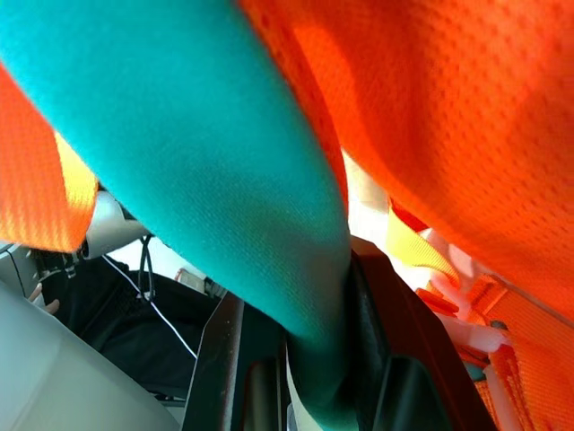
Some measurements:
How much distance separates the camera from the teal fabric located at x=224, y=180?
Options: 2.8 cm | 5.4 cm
5.4 cm

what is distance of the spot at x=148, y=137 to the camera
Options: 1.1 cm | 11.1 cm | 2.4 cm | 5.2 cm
5.2 cm

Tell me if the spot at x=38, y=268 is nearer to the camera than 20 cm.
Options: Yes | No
No

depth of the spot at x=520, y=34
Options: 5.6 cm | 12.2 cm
5.6 cm

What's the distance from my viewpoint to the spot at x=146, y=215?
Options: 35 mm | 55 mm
55 mm

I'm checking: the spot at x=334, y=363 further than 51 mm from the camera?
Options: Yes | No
Yes

